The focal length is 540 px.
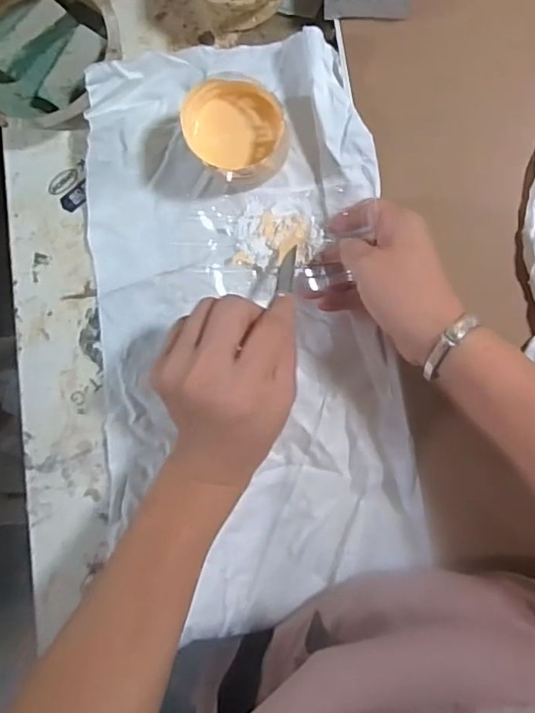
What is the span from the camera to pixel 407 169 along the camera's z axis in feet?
1.315

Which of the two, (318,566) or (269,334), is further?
(318,566)

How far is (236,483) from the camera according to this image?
1.202 ft

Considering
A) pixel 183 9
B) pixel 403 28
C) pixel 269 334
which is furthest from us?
pixel 183 9

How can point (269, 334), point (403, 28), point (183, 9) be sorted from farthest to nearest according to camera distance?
point (183, 9) → point (403, 28) → point (269, 334)

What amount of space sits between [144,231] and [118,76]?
11.7 centimetres

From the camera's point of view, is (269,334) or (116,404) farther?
(116,404)

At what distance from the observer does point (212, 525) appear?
1.225 ft

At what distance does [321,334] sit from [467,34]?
0.268m

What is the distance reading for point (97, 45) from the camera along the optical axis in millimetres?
401

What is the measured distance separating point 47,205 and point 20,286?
0.216ft

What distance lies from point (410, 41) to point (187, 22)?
0.604ft

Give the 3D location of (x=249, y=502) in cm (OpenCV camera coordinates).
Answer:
(-0.9, 10.2, 44.8)

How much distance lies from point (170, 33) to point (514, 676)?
47.7 centimetres

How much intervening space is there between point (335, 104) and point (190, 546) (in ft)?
1.020

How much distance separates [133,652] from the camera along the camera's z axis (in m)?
0.356

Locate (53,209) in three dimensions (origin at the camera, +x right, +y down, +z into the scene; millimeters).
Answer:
(-165, -119, 444)

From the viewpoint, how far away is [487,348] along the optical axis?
1.004ft

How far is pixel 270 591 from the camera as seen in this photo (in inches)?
17.69

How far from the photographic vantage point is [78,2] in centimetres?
41.7

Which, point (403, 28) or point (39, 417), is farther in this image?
point (39, 417)

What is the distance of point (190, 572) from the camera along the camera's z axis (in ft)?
1.228

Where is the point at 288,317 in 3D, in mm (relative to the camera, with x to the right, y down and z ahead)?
(15, -27, 349)
